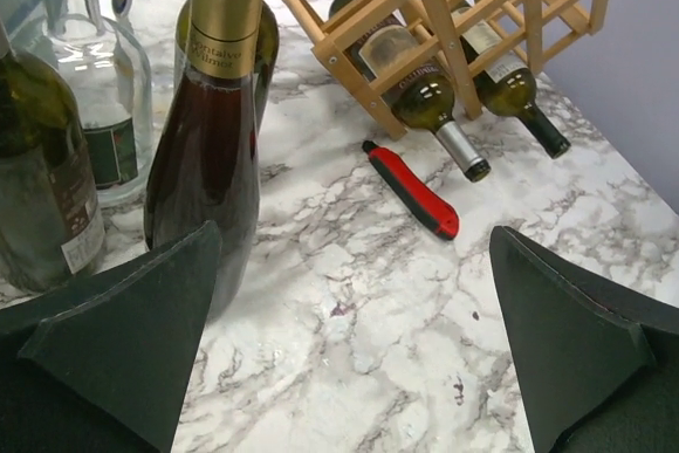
Question: After mirroring the image left-to-right, would the label at [111, 148] sit to the right or left of the wine bottle at [422, 101]?
Answer: right

Question: If the label at [111, 148] got shoved away from the wine bottle at [422, 101], would it move to the right from the camera's view?
Answer: no

